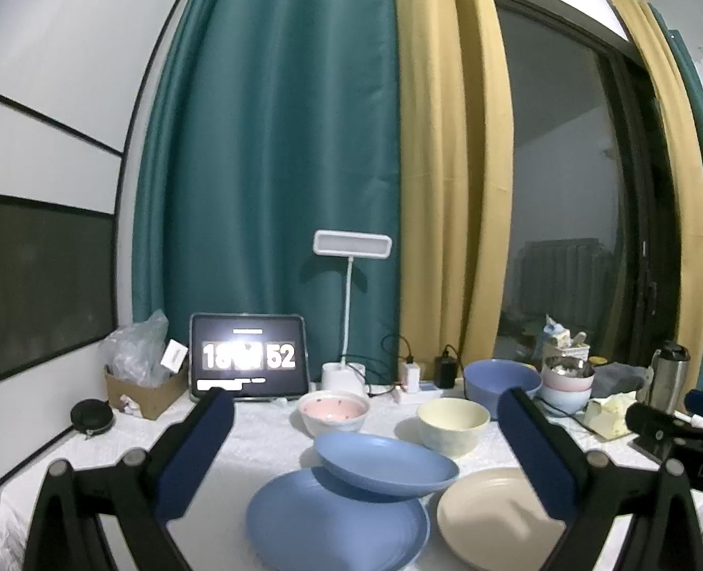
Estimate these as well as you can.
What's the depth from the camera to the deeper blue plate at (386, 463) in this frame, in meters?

0.412 m

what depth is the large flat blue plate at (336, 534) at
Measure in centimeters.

26.1 cm

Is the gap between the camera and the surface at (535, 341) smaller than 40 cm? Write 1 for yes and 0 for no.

0

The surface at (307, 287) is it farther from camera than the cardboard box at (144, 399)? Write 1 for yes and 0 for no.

1

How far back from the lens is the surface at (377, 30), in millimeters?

639 mm

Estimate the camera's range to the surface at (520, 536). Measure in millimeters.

232 mm

